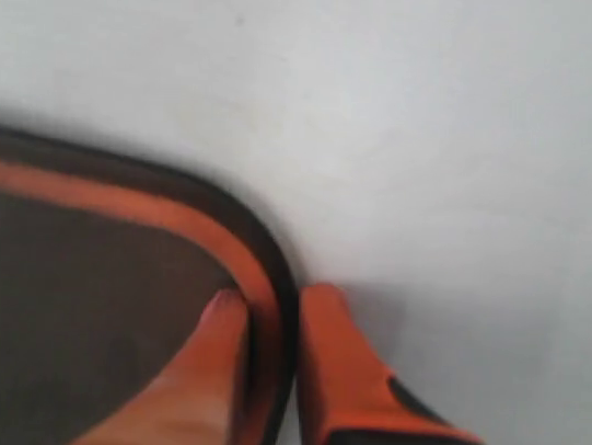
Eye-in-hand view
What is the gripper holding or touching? The gripper's orange fingers appear to be pinching the black rim of a dark object with a stripe along its edge.
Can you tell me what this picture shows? It is a blurry close-up of orange gripper fingers at the curved edge of a dark object with an orange-red stripe and black rim, on a pale surface.
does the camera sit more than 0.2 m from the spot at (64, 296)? No
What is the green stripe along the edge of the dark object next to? The stripe is orange-red, not green; it runs beside a black rim.
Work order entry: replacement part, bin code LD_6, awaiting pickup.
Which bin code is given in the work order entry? The bin code given is LD_6.
